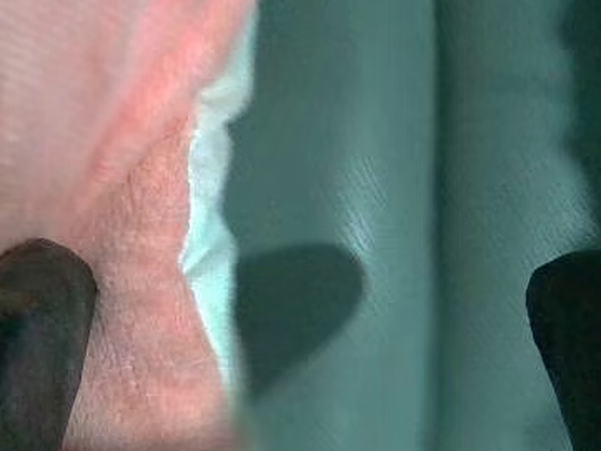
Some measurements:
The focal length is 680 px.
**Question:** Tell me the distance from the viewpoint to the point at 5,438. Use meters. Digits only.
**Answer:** 0.068

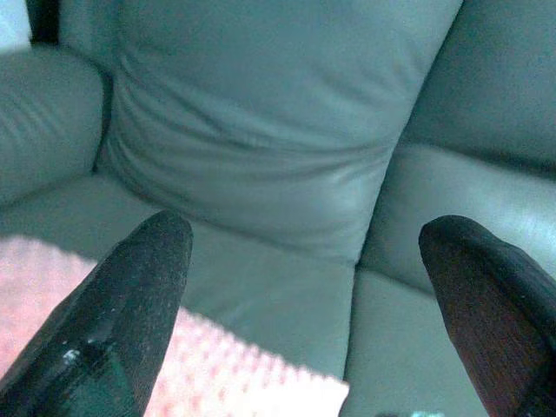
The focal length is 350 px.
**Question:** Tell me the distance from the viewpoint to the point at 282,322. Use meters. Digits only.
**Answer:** 0.467

